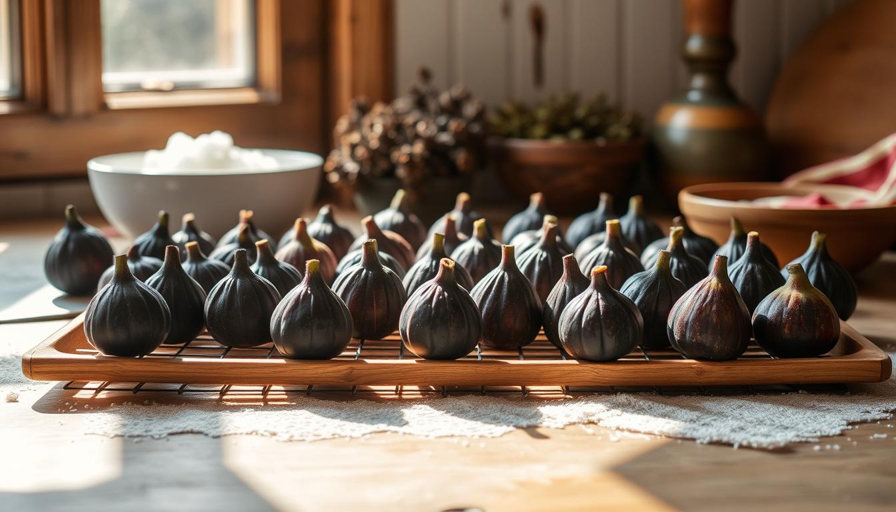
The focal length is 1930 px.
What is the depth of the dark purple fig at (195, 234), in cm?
121.7
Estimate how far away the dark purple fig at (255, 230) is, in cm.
122.2
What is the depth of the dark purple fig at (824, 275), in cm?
115.3
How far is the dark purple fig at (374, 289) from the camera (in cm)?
109.3
